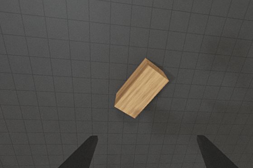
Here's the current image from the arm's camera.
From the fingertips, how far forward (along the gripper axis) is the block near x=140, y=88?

2.7 in

